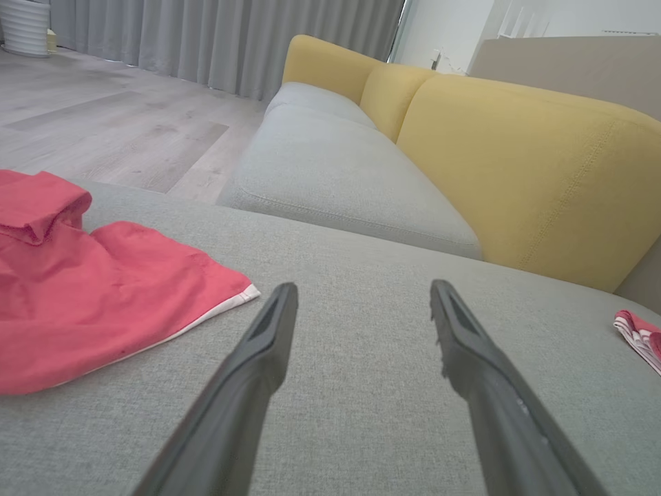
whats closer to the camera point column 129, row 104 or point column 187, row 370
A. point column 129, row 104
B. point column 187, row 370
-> B.
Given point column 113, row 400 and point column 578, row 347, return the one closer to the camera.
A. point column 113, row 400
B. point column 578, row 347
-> A.
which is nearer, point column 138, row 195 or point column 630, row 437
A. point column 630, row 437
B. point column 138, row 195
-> A.
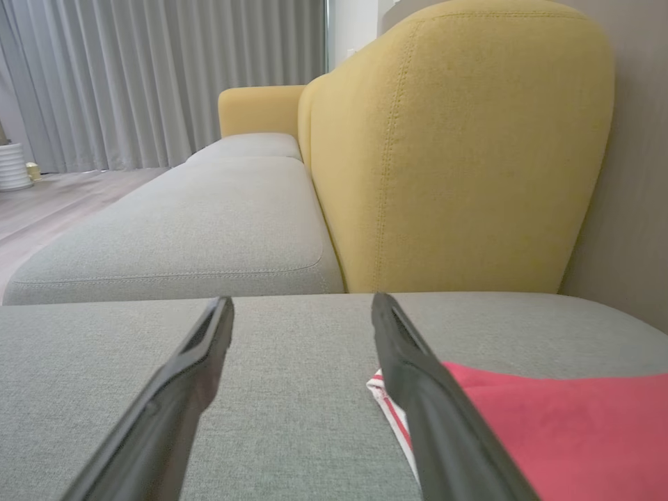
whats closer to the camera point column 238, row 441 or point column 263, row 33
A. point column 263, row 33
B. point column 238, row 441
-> B.
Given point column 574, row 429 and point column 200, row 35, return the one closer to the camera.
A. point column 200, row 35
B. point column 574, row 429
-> B.
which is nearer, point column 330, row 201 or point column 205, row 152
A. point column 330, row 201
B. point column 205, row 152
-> A.
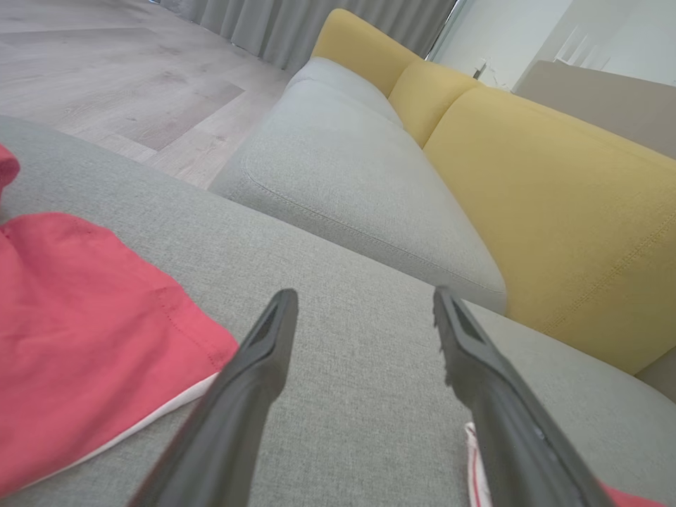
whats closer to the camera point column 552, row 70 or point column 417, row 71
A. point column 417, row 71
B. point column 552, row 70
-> B.
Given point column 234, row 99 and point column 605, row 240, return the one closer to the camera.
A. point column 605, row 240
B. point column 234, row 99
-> A.
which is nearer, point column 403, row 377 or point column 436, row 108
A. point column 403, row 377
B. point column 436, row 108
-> A.
